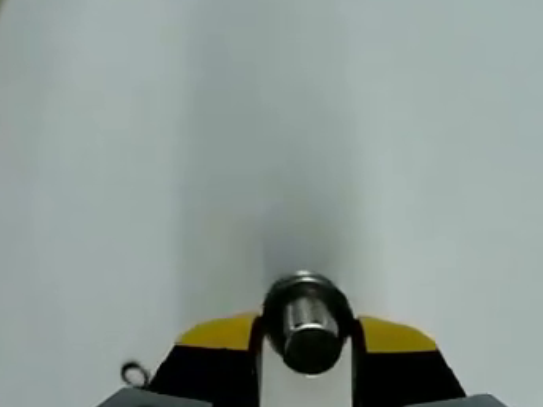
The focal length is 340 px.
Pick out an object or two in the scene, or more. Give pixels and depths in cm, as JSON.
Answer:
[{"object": "large bolt", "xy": [306, 323], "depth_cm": 9.5}]

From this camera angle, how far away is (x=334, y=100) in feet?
0.545

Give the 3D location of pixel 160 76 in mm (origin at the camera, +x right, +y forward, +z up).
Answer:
(-64, 174, 70)

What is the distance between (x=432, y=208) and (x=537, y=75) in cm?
12.9

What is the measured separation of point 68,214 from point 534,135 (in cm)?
28.1

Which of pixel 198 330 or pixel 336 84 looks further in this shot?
pixel 336 84

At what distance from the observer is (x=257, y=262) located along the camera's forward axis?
15.9 centimetres

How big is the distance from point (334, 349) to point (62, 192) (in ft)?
0.549

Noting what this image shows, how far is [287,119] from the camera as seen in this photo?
0.167 metres

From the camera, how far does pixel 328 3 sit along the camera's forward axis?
0.174 m

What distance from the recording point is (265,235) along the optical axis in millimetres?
161

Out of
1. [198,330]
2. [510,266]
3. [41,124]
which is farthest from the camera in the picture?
[41,124]

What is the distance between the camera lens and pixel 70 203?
0.554 ft

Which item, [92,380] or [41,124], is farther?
[41,124]

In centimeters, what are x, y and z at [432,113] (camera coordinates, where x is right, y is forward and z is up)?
(8.7, 16.2, 4.8)

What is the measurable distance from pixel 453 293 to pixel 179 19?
0.221 metres

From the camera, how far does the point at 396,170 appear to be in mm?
160

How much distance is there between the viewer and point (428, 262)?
0.505ft
